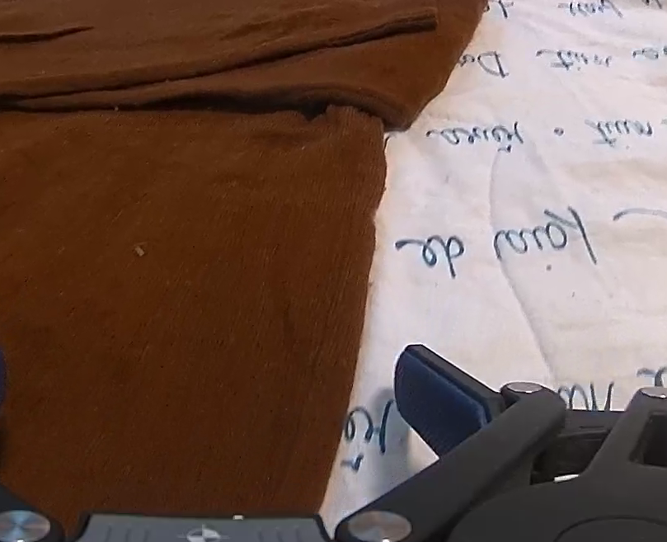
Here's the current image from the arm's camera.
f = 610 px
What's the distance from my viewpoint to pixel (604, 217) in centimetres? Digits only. 20.7
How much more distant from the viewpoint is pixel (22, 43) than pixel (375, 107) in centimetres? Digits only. 7.3
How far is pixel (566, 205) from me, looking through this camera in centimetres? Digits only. 21.5
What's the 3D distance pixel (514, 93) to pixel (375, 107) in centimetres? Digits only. 7.3
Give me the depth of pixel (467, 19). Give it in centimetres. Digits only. 29.7
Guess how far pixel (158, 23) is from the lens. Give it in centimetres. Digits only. 32.7
